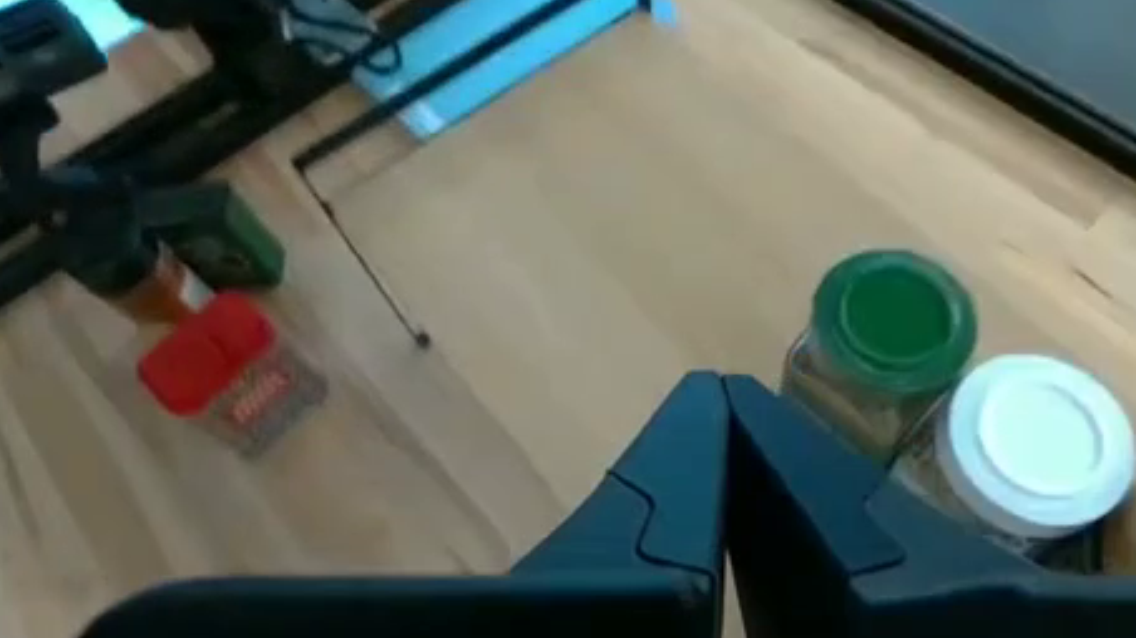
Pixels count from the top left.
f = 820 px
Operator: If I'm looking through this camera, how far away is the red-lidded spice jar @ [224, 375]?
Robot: 42.5 centimeters.
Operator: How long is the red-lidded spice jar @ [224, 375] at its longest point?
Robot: 8.7 centimeters.
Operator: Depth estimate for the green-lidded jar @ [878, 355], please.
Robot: 21.9 centimeters.
